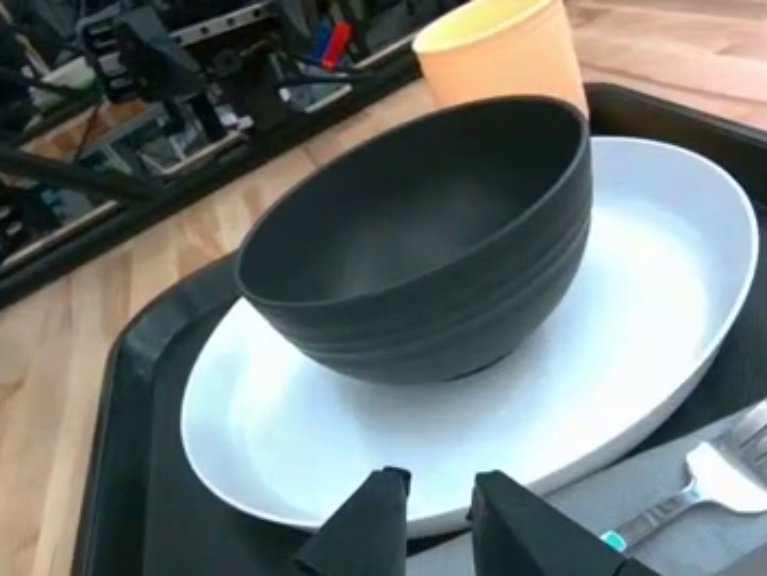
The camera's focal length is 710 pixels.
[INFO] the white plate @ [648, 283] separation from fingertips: 223 millimetres
